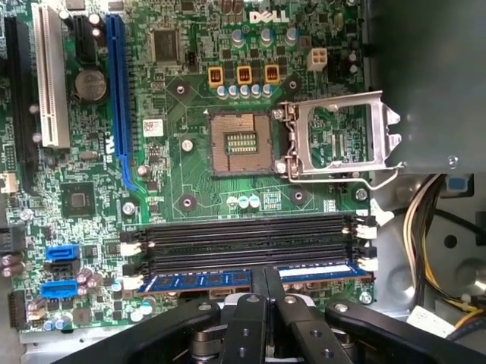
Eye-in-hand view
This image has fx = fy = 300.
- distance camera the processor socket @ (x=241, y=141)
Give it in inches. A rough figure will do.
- 8 inches
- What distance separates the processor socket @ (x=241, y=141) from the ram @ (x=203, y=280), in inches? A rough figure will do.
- 4 inches
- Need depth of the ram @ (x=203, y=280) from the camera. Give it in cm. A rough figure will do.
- 18 centimeters
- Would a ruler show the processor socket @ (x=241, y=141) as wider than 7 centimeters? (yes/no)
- no
